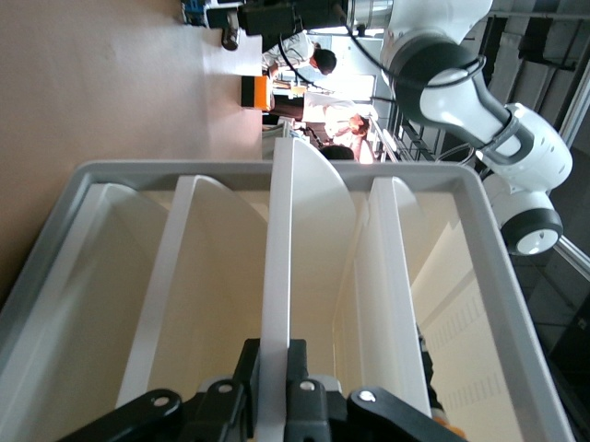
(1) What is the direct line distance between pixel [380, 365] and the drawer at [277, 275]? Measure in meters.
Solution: Just about 0.078 m.
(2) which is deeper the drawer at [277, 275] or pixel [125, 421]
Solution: Looks like the drawer at [277, 275].
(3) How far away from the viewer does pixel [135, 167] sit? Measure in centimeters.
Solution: 25.4 cm from the camera.
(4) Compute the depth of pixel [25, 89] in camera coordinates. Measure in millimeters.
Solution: Looks like 205 mm.
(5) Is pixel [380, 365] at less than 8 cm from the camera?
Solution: No
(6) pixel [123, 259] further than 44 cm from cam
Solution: No
